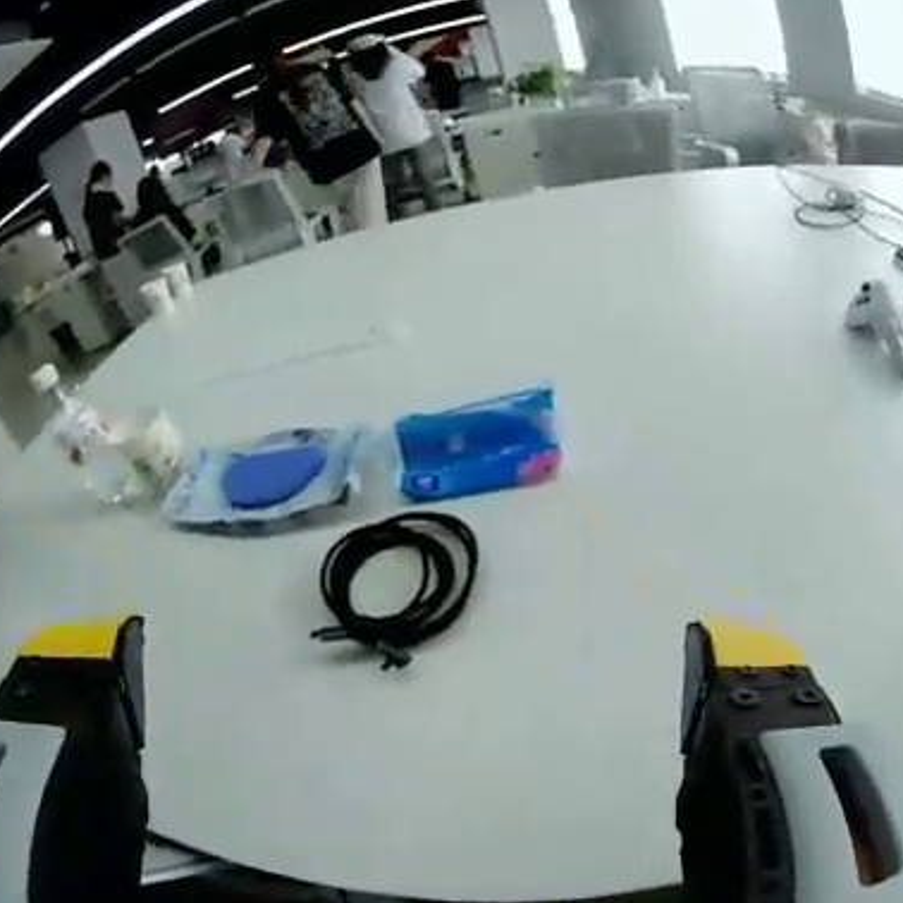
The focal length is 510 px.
<question>Give the depth of the blue tissue pack near (498, 443) relative to the camera. Report lengths in centimeters.</question>
<answer>39.9</answer>
<question>Give the depth of the bottle near (94, 443) relative to the camera. Report lengths in centimeters.</question>
<answer>47.9</answer>
<question>How much is the width of the blue tissue pack near (498, 443)? Report lengths in centimeters.</question>
<answer>7.2</answer>
